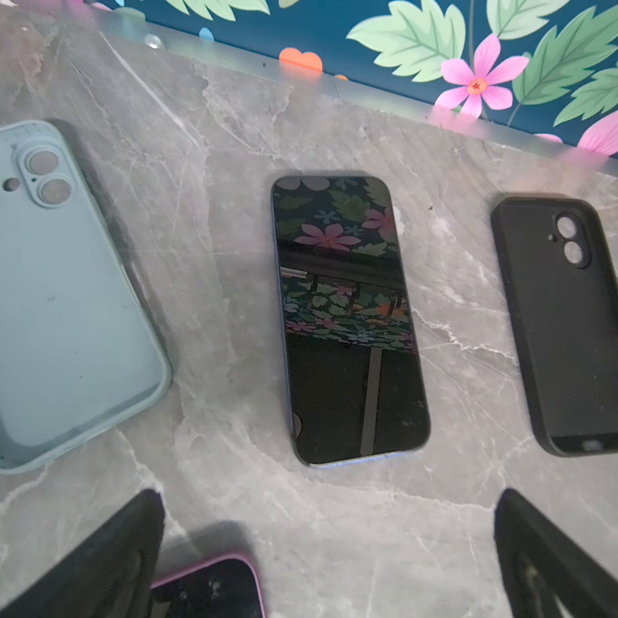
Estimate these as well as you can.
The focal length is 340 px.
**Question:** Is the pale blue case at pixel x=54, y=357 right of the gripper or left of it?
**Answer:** left

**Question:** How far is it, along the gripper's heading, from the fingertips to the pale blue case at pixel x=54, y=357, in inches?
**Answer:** 2.9 in

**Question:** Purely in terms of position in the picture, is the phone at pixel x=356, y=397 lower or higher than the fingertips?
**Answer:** higher

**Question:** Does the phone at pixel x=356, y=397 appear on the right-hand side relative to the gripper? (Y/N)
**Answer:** Y

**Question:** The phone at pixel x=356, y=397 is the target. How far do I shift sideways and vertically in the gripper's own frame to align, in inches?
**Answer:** right by 0.6 in / down by 1.1 in

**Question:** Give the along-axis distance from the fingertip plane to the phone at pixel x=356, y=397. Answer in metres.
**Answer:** 0.078 m

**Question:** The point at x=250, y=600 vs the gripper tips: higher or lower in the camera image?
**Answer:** lower

